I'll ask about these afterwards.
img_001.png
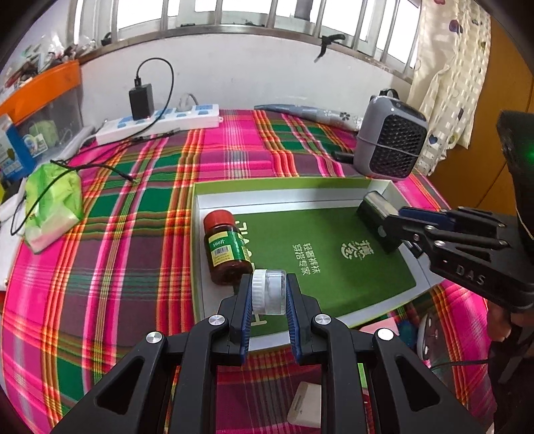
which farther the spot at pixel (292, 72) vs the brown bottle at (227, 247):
spot at pixel (292, 72)
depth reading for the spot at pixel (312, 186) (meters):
0.213
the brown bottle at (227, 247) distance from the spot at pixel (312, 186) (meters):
0.119
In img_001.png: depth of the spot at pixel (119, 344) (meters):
0.108
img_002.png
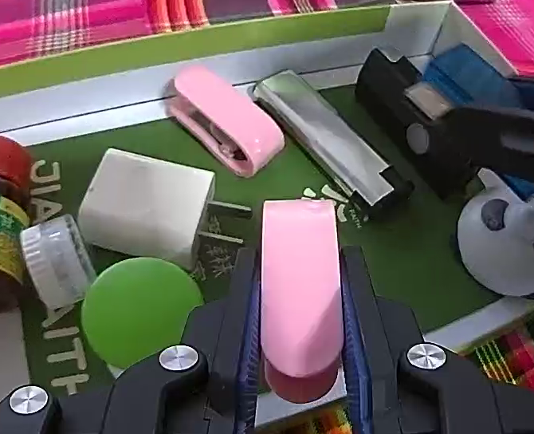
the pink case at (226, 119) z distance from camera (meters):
0.174
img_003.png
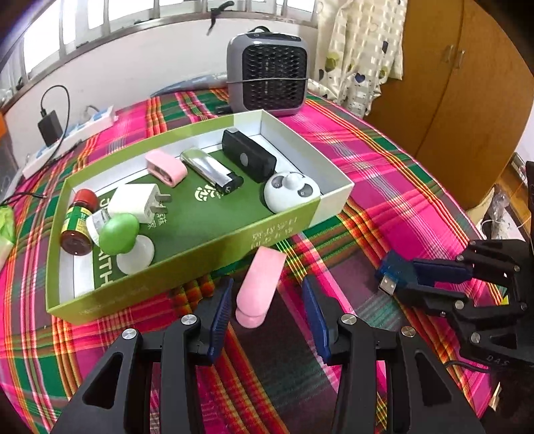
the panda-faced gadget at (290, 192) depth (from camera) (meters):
0.154
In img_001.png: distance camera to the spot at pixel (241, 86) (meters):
0.463
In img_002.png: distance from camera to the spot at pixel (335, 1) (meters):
0.260
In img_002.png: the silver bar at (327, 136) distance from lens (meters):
0.189
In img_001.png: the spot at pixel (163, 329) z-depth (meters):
0.125
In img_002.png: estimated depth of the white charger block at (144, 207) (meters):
0.154
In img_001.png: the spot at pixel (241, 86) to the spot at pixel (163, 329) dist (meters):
0.569
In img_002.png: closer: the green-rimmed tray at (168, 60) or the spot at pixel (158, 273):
spot at pixel (158, 273)
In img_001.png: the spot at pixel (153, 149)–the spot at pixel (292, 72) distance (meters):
0.444
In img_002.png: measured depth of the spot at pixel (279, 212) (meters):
0.118
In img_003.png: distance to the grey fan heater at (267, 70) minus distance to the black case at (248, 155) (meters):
0.035
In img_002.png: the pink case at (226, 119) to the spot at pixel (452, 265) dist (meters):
0.099
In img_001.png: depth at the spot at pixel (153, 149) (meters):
0.272
